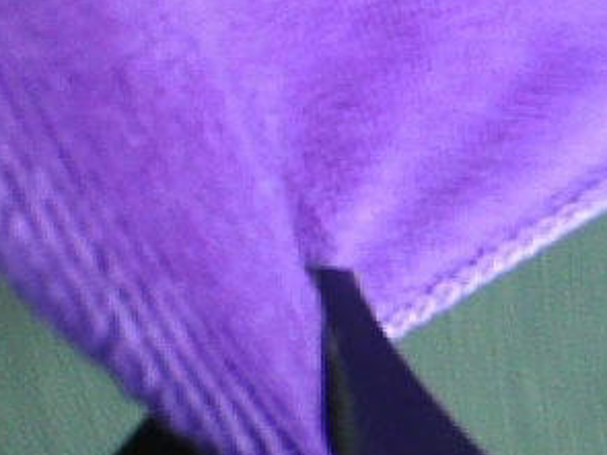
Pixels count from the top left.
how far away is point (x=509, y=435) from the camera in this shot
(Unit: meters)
about 0.235 meters

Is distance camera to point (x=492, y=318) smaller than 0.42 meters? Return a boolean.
true

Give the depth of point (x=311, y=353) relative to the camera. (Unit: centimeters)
about 9.9 centimeters

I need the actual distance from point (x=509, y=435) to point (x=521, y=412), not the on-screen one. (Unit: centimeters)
about 0.6 centimeters

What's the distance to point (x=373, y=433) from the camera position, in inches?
about 3.3 inches

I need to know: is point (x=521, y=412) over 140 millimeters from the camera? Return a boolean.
true

